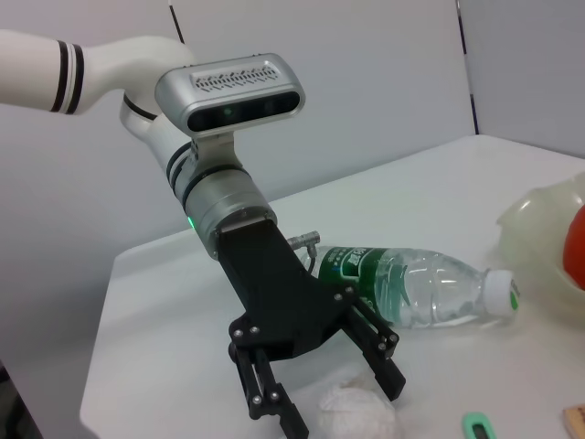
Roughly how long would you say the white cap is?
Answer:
3.3 centimeters
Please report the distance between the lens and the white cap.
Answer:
38.8 centimeters
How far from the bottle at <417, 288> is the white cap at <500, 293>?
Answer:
5.8 centimeters
